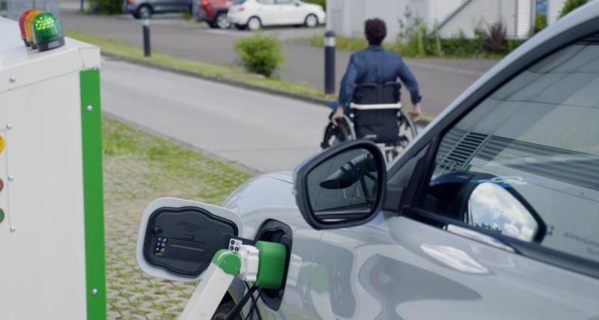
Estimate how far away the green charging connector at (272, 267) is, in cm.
309.8
